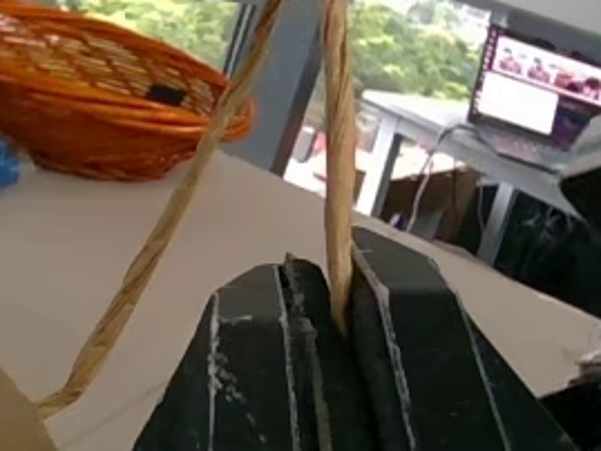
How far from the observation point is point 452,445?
0.063 meters

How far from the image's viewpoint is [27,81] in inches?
21.95

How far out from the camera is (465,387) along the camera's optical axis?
6.8 cm

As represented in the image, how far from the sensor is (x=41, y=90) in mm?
561

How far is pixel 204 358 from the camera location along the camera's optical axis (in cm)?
7.0

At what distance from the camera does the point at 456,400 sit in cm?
6.6

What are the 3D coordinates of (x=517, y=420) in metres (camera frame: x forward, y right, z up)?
(0.066, 0.016, -0.014)

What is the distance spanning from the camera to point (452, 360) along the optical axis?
0.069 m

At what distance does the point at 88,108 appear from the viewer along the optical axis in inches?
22.12

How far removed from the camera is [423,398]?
0.066 m
